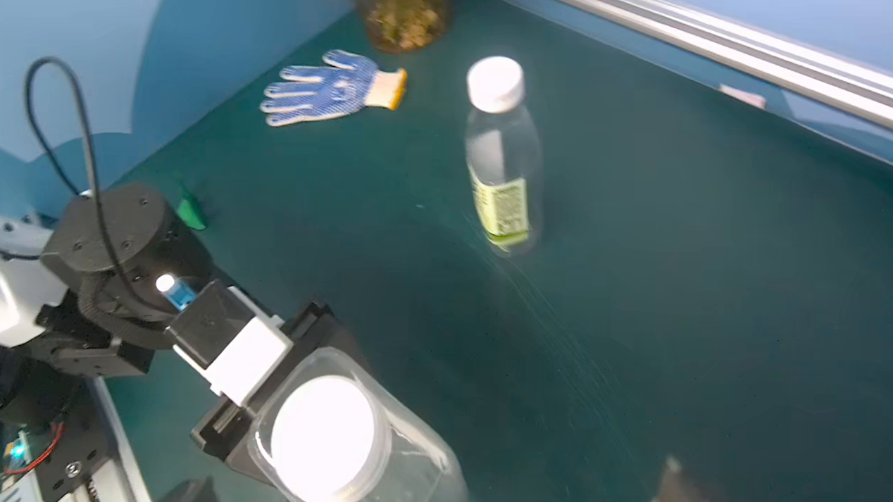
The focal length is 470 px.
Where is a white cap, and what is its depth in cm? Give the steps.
Position in the image: (494, 77)
Edge pixels: (493, 56), (498, 112)
Apparent span = √((498 − 493)² + (112 − 56)²) = 56 px
True span ≈ 4.3 cm
Depth = focal length × true span ÷ apparent span = 470 × 4.3 ÷ 56 = 36.1 cm
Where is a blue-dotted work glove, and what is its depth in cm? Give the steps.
Position in the image: (320, 92)
Edge pixels: (265, 94), (405, 73)
Apparent span = √((405 − 265)² + (94 − 73)²) = 142 px
True span ≈ 22.6 cm
Depth = focal length × true span ÷ apparent span = 470 × 22.6 ÷ 142 = 74.8 cm
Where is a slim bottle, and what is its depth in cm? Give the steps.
Position in the image: (503, 148)
Edge pixels: (468, 161), (541, 149)
Apparent span = √((541 − 468)² + (161 − 149)²) = 74 px
True span ≈ 6.1 cm
Depth = focal length × true span ÷ apparent span = 470 × 6.1 ÷ 74 = 38.7 cm
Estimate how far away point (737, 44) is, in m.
0.520
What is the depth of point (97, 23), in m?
0.621
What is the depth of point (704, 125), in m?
0.547
